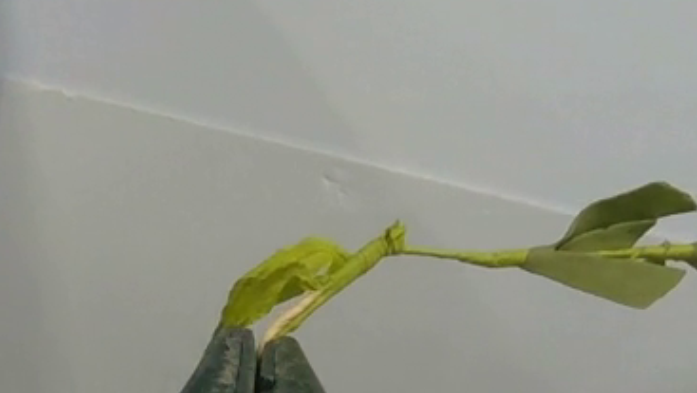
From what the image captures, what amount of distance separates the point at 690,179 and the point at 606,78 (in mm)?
114

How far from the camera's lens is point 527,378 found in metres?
0.78

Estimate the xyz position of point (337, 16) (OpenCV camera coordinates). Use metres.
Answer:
(-0.011, -0.145, 0.676)

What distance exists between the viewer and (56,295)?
751 millimetres

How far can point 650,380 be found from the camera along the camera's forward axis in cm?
77.8

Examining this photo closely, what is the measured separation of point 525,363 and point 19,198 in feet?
1.60

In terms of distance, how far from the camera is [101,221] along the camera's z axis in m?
0.73

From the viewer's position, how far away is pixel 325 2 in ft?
2.20

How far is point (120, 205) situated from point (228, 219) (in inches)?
3.89

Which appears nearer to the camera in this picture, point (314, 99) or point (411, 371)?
point (314, 99)

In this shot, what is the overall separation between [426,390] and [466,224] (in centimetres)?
16.8

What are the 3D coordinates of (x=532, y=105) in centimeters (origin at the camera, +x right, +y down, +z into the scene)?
(14.9, -7.4, 69.7)

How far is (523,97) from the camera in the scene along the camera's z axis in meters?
0.70

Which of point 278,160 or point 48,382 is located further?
point 48,382

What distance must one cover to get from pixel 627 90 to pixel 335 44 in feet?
0.78

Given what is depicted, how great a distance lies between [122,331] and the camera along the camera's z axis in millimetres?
761

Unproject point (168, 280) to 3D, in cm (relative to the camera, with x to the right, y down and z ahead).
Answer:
(-16.8, 7.8, 74.8)

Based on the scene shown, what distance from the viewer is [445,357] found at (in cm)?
77.0

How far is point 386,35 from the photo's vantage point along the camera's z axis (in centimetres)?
68.1
